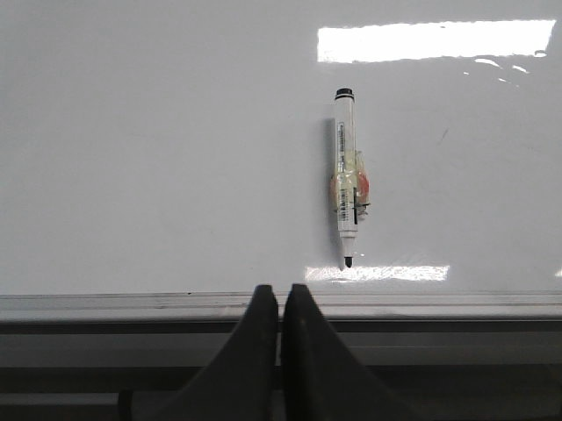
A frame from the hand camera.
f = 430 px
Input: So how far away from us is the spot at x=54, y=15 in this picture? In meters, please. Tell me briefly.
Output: The spot at x=54, y=15 sits 0.384 m from the camera.
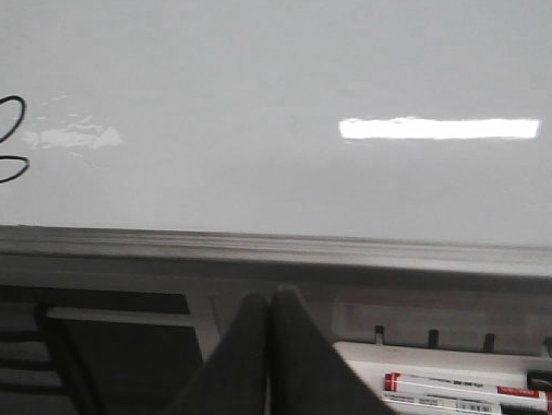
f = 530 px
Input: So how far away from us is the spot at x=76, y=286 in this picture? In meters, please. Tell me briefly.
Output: The spot at x=76, y=286 sits 0.436 m from the camera.
